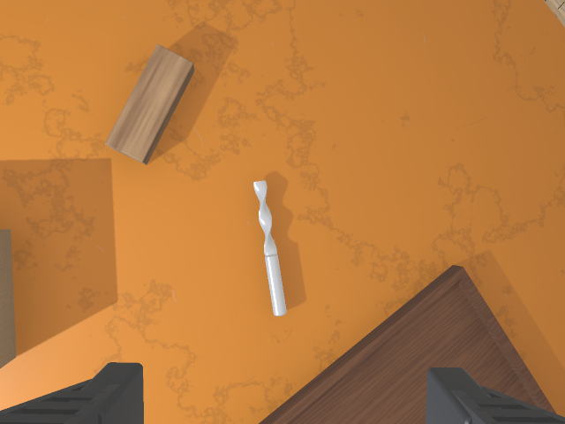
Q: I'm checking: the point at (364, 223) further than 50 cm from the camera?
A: no
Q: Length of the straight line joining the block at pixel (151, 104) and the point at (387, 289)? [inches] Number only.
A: 9.5
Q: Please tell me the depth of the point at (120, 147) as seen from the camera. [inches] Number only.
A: 10.5
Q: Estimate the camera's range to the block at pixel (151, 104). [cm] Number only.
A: 27.1
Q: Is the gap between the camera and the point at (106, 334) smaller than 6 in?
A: no
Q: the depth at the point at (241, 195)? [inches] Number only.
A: 11.8
